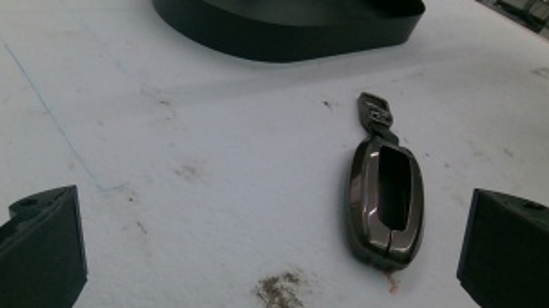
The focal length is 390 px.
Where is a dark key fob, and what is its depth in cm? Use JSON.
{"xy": [385, 185], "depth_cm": 20.8}
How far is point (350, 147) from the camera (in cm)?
24.7
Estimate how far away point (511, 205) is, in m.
0.083
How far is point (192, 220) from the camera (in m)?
0.177
